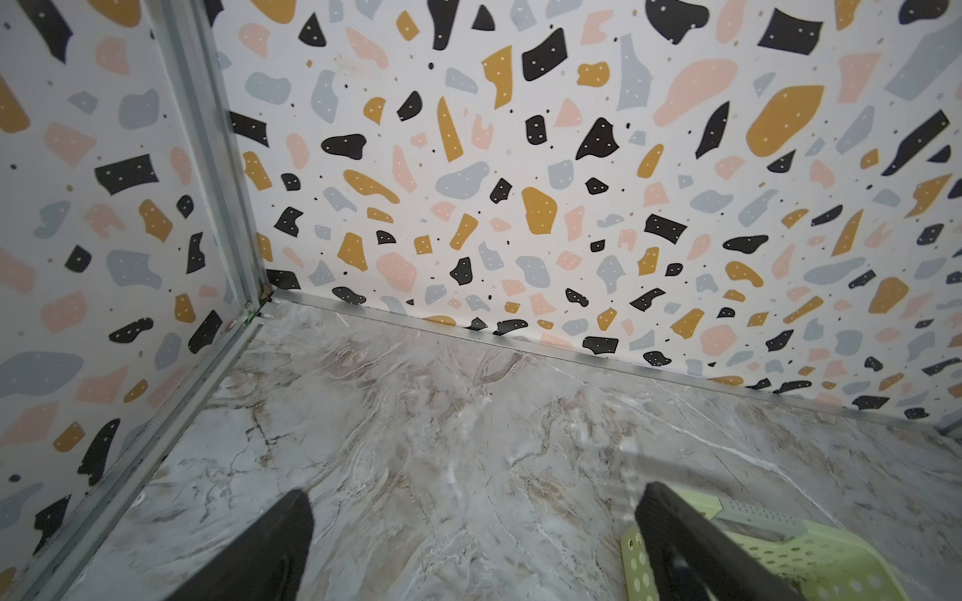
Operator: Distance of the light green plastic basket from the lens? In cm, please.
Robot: about 31.2 cm
